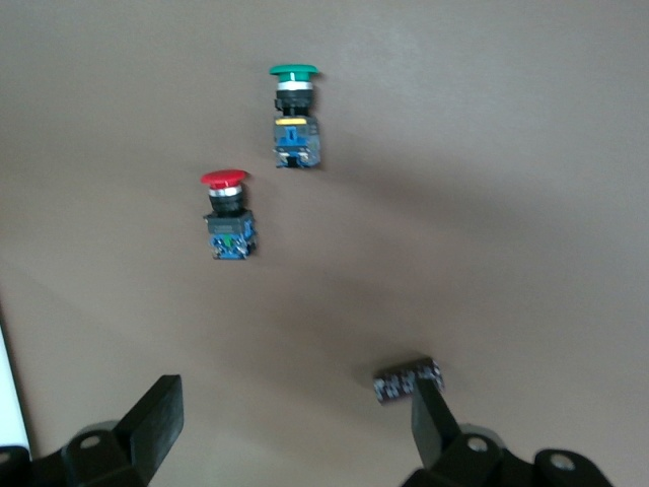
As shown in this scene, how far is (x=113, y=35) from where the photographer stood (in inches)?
13.65

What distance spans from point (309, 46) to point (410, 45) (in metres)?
0.080

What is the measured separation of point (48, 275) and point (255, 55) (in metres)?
0.346

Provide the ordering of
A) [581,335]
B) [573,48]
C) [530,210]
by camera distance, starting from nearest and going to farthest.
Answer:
[573,48] < [530,210] < [581,335]

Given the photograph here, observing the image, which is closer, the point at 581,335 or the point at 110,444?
the point at 110,444

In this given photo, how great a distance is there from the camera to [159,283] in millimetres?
419

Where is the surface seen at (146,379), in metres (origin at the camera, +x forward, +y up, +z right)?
(0.465, -0.161, -0.215)

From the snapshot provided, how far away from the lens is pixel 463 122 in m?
0.312

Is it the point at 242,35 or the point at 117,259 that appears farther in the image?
the point at 117,259

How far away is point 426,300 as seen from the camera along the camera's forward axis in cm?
36.4

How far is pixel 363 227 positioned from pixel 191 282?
0.629 ft

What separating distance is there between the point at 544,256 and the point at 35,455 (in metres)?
0.694

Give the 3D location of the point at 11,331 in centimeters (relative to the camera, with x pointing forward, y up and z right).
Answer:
(48.4, -10.7, -39.3)

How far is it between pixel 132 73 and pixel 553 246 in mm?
400

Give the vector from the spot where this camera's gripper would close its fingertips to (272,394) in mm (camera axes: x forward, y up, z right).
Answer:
(269, -105, -50)

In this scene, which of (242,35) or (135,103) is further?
(135,103)

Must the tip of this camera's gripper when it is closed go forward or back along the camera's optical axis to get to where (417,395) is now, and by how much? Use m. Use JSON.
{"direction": "back", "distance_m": 0.024}

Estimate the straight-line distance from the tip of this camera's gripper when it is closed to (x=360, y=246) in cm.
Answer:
21.0

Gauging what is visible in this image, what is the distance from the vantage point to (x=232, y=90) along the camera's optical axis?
341mm

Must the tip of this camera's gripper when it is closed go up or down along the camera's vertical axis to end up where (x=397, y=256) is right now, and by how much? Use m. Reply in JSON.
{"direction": "up", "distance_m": 0.050}

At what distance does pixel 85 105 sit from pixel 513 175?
0.394m

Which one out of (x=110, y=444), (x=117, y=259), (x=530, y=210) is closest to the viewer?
(x=110, y=444)

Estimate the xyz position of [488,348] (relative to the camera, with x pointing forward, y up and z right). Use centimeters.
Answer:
(36.7, -9.7, 15.1)

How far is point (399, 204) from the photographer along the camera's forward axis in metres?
0.342

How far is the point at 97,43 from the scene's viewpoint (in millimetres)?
352

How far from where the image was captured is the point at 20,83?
379 mm

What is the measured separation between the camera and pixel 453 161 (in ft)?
1.059
